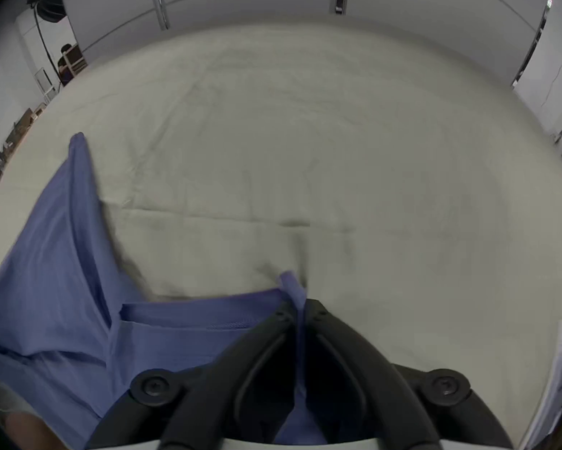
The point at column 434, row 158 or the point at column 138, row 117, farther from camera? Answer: The point at column 138, row 117.
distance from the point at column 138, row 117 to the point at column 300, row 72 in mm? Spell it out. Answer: Two hundred forty-four millimetres.
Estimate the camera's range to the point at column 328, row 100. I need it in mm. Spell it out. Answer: Two hundred fourteen millimetres.
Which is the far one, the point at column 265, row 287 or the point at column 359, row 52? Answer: The point at column 359, row 52.
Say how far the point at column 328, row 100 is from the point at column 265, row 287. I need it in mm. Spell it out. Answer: Two hundred eighteen millimetres.
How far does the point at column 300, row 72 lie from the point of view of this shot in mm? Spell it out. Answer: Two hundred forty-six millimetres.
